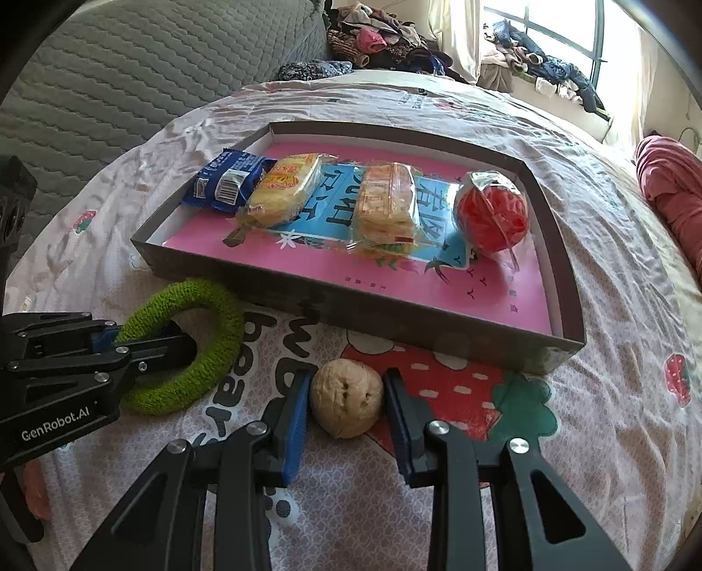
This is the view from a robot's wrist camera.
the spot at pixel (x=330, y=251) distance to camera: 17.4 cm.
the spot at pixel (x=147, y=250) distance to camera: 15.3 cm.
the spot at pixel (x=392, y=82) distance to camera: 75.0 cm.
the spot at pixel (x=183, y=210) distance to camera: 20.0 cm.
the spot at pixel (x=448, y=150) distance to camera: 25.4 cm.
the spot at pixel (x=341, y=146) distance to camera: 28.4 cm.
